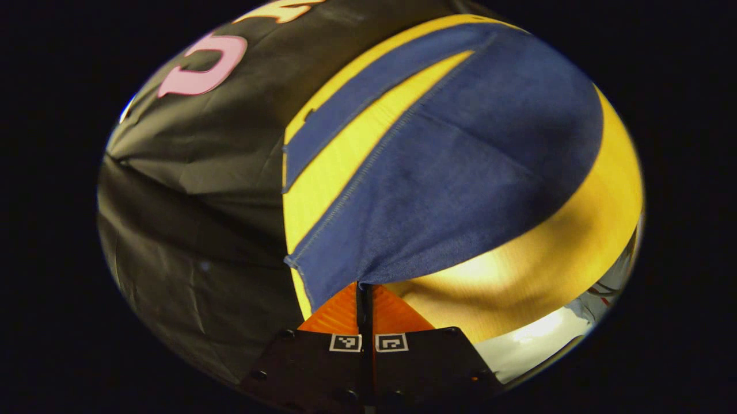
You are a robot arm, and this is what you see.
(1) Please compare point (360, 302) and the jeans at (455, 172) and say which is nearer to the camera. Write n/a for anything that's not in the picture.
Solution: point (360, 302)
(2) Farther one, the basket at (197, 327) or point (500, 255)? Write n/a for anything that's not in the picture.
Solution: n/a
